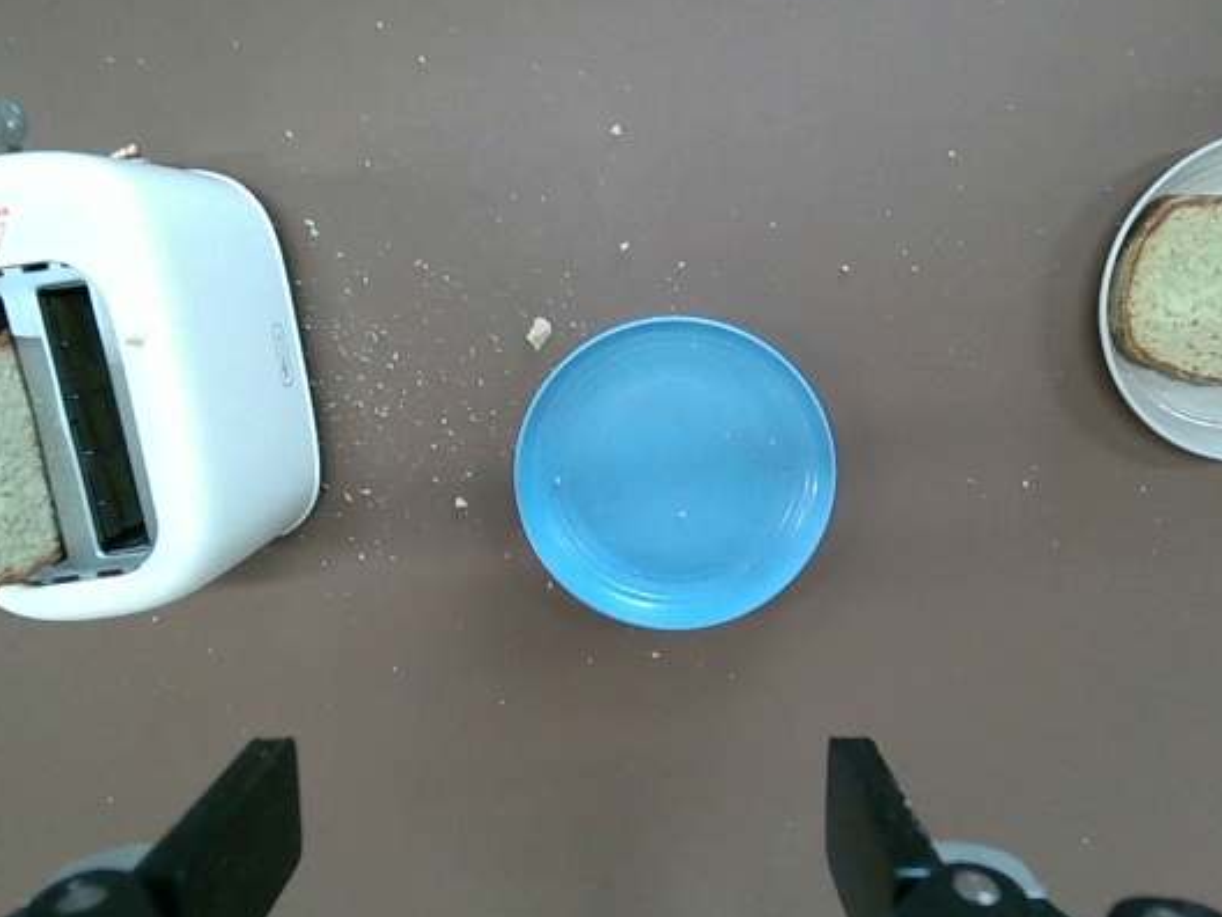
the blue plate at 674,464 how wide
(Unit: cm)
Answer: 20 centimeters, roughly.
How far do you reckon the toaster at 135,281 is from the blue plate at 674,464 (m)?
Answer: Roughly 0.32 meters.
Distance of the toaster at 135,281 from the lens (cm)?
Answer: It's roughly 40 centimeters from the lens.
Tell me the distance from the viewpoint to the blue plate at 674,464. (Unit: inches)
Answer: About 22 inches.
